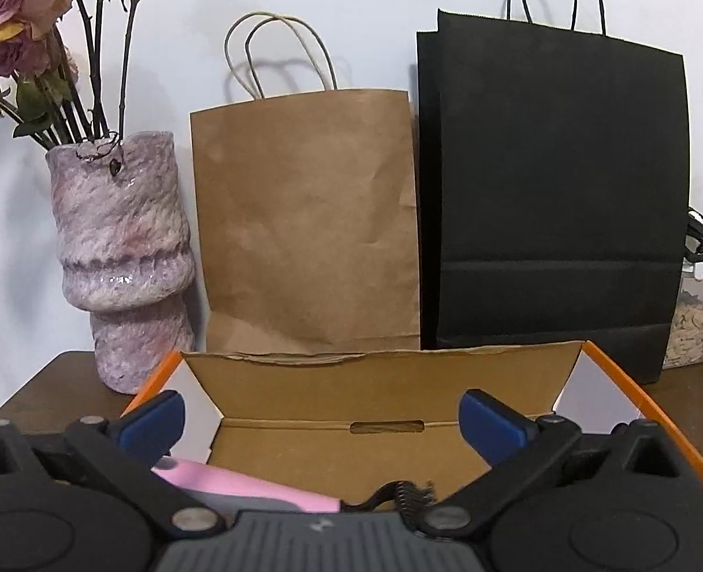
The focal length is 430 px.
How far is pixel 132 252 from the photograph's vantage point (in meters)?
0.319

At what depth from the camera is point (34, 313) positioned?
46.4 centimetres

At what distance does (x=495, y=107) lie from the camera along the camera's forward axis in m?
0.297

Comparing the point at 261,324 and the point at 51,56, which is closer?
the point at 51,56

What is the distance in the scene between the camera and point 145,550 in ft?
0.153

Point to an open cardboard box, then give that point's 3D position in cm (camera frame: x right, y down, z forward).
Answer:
[382,382], at (2.4, 7.2, 31.9)

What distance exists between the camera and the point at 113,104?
384 mm

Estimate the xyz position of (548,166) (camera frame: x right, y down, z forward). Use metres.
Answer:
(0.157, -0.094, 0.308)

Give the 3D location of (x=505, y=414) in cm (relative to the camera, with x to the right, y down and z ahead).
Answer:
(4.3, 3.6, 11.2)

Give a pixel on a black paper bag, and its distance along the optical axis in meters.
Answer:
(550,191), 0.313 meters

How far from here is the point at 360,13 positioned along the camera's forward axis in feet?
1.190

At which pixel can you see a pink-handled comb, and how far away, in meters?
(256,489), 0.199 meters

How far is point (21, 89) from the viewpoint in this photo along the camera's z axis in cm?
26.7

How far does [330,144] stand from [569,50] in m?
0.221

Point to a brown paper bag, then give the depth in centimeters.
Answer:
(308, 214), 36.2 centimeters

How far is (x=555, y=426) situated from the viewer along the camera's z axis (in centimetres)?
9.2

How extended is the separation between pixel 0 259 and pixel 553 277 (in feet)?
2.125

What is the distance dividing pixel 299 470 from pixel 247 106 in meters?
0.304

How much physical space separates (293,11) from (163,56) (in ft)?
0.465

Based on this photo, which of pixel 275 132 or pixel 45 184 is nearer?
pixel 275 132

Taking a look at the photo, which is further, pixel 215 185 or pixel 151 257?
pixel 215 185
